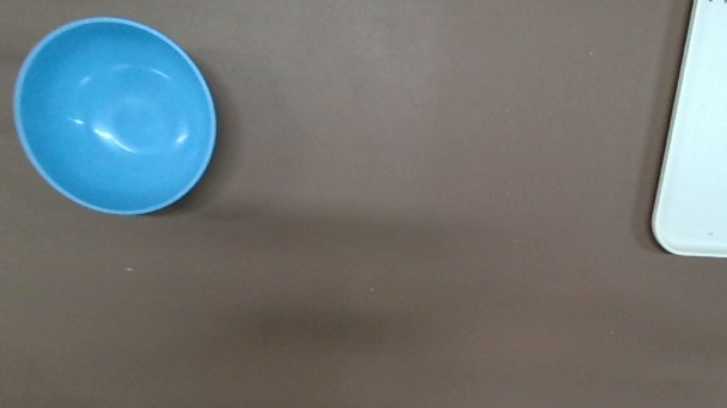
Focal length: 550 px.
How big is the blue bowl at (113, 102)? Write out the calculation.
True span ≈ 13.3 cm
Edges: (14, 116), (214, 116)
Span in pixels = 214 - 14 = 200 px
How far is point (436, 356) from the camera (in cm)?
50.6
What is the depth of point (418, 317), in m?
0.495
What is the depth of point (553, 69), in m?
0.454
